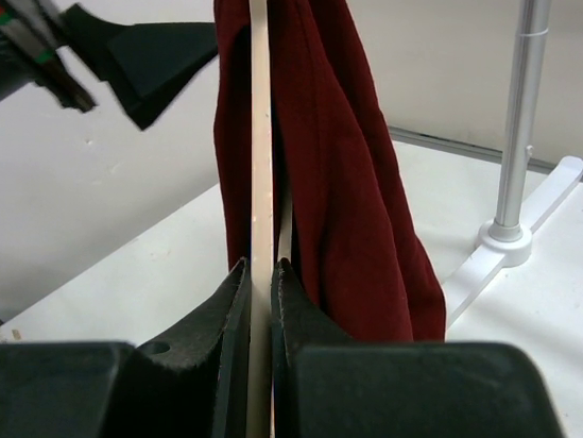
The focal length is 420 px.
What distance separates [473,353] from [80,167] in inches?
29.13

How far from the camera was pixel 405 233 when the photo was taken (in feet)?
0.798

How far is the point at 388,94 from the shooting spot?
76.9cm

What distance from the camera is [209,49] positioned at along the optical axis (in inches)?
9.31

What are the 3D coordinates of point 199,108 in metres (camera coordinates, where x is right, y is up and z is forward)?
(-0.171, 0.202, 0.767)

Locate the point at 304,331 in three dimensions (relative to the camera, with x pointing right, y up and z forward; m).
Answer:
(0.003, -0.022, 0.084)

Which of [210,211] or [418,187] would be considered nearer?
[418,187]

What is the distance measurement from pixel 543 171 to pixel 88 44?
60.4 centimetres

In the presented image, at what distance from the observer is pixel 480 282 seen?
45.6 cm

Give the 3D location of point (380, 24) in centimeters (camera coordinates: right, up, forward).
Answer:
(14.9, 32.5, 70.1)

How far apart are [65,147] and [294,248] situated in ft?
1.963

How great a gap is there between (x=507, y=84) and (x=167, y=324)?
0.580 m

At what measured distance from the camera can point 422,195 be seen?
0.629 metres

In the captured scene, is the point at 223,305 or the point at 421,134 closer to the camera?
the point at 223,305

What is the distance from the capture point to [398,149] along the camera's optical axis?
0.745 metres

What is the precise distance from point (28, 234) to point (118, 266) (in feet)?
0.505

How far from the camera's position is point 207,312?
96 millimetres

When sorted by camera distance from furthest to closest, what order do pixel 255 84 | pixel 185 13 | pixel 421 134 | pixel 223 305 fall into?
pixel 421 134 → pixel 185 13 → pixel 255 84 → pixel 223 305

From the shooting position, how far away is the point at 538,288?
456 mm

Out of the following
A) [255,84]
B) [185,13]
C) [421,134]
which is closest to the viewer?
[255,84]

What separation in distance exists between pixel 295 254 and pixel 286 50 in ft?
0.285

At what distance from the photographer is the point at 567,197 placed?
55.2 cm

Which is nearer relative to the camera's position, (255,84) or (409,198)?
(255,84)
